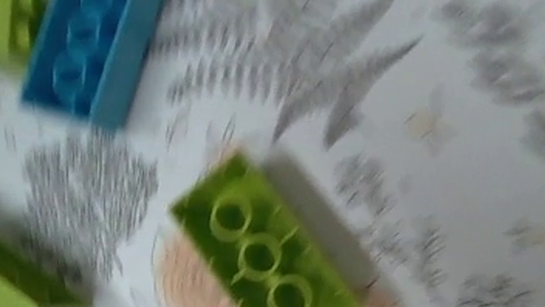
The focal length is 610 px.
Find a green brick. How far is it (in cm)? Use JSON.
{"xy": [3, 8], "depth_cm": 21.4}
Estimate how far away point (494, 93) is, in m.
0.205
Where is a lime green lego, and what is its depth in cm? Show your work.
Position in the image: (285, 287)
Endpoints: (225, 286), (300, 229)
Size in pixels = √((300 - 225)² + (286 - 229)²) = 94 px
Actual size ≈ 3.0 cm
Depth = focal length · actual size / size in pixels = 610 · 3.0 / 94 = 19.5 cm
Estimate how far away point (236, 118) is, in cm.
22.3
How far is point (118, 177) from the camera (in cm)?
22.9
